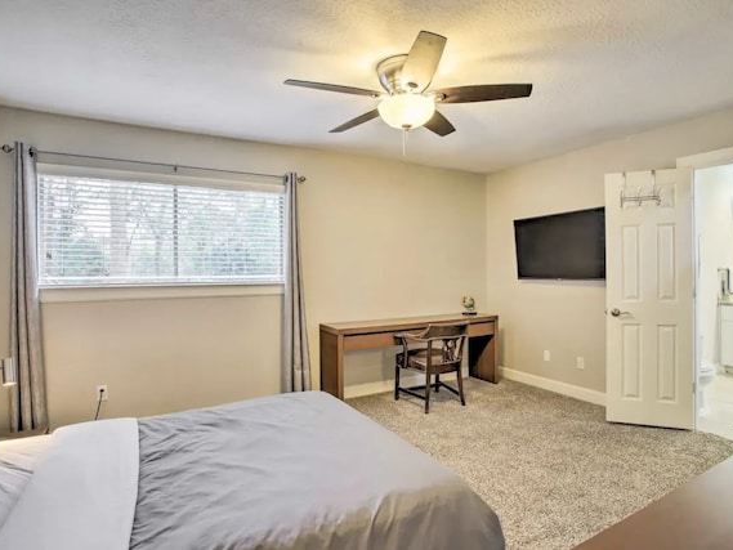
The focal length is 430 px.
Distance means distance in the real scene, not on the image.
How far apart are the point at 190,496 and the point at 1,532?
0.44 m

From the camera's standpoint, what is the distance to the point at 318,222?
164 inches

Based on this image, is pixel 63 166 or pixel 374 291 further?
pixel 374 291

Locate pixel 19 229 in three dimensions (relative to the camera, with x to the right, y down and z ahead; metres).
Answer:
(-2.36, -0.31, 3.01)

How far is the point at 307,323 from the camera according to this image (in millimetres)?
4094

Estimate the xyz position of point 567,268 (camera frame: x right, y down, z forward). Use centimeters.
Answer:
(198, -6, 422)

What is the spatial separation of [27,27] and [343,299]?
2961mm

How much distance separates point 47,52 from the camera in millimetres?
2315

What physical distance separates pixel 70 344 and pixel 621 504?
12.3ft

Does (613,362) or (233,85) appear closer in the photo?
(233,85)

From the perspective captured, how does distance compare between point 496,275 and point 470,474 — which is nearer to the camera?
point 470,474

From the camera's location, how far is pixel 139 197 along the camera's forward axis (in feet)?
11.4

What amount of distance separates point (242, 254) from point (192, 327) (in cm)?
75

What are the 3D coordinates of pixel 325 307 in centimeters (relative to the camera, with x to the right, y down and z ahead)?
(-40, 31, 421)

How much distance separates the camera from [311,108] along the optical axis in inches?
121

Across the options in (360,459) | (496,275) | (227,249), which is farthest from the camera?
(496,275)

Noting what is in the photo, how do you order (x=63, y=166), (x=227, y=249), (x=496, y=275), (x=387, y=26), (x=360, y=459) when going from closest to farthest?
(x=360, y=459) → (x=387, y=26) → (x=63, y=166) → (x=227, y=249) → (x=496, y=275)

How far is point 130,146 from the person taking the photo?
3437 millimetres

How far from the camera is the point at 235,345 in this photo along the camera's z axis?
380 cm

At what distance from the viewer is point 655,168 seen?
352 centimetres

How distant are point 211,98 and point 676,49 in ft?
9.01

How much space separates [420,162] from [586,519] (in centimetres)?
353

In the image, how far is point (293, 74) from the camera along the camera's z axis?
2.55 metres
